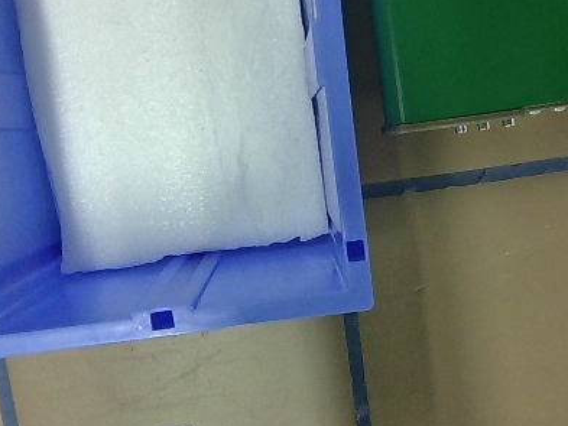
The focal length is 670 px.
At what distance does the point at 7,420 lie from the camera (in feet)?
1.566

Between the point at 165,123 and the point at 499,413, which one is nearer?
the point at 165,123

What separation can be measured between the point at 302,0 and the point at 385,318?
0.220 meters

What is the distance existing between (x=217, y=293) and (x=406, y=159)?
0.582 ft

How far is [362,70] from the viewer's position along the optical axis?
44.1cm

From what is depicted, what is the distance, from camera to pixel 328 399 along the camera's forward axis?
0.474 m

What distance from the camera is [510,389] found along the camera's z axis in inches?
18.61

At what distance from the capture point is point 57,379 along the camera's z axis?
0.473 m

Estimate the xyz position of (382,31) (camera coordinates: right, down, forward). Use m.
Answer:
(0.055, -0.103, 0.374)

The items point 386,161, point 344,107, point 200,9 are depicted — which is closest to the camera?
point 344,107

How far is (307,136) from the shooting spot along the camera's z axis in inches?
16.37

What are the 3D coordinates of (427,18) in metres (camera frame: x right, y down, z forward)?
(0.080, -0.109, 0.368)

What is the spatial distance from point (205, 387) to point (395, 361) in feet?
0.438

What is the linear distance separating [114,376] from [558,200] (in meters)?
0.330

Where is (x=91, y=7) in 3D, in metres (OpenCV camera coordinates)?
(-0.113, -0.122, 0.406)

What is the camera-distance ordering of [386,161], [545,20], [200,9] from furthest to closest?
[386,161]
[200,9]
[545,20]

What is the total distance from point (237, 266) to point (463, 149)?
6.93 inches

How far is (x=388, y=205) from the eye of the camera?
45.6 cm

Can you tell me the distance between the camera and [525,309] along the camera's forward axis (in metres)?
0.465

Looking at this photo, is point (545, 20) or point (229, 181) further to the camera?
point (229, 181)

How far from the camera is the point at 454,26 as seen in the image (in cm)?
36.8

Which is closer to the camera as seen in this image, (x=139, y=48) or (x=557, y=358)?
(x=139, y=48)

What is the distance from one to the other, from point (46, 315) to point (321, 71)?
0.603 feet
